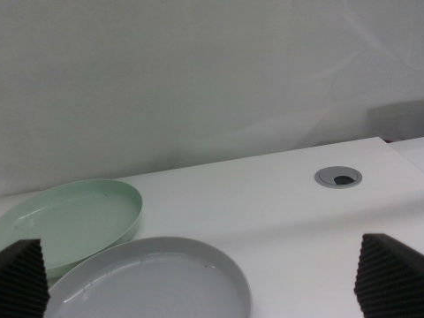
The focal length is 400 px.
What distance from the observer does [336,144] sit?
2.108 feet

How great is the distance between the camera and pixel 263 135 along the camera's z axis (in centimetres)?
64.6

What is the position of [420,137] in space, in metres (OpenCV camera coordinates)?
(0.359, -0.037, 0.715)

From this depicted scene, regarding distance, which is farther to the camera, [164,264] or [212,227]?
[212,227]

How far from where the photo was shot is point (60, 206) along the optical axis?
546 millimetres

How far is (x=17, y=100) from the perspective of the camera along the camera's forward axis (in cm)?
54.0

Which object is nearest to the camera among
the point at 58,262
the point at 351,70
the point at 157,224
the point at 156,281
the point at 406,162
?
the point at 156,281

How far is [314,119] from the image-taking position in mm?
655

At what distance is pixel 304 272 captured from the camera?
0.378 m

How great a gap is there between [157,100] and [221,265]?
0.290 m

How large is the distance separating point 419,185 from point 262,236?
217 mm

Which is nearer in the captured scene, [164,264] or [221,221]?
[164,264]

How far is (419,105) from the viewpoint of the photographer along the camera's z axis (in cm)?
68.9

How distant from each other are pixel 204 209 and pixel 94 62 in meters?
0.253

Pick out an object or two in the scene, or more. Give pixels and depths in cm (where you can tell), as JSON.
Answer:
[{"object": "green bowl", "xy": [69, 224], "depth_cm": 50.3}, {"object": "round grey cable grommet", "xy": [339, 176]}]

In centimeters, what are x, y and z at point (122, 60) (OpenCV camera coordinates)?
(-12.4, -13.7, 54.9)

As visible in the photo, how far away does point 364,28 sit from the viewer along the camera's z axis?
61.2cm

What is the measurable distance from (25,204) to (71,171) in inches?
3.58
